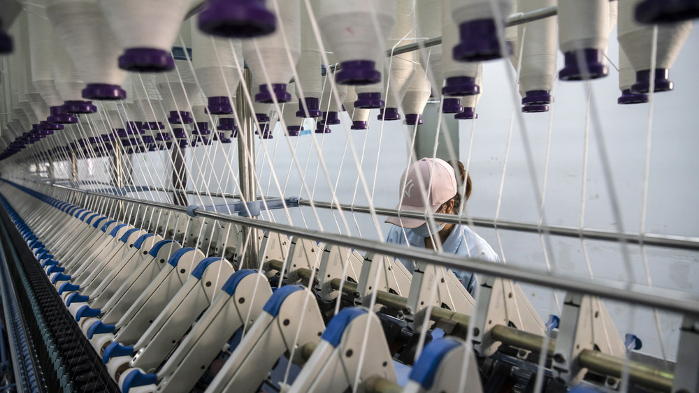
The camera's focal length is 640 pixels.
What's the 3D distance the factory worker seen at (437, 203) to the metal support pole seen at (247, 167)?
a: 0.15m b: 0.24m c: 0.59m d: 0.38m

c

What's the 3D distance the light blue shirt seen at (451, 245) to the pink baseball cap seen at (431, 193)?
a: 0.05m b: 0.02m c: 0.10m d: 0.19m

d

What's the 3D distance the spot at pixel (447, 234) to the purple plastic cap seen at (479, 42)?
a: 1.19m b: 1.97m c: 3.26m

a

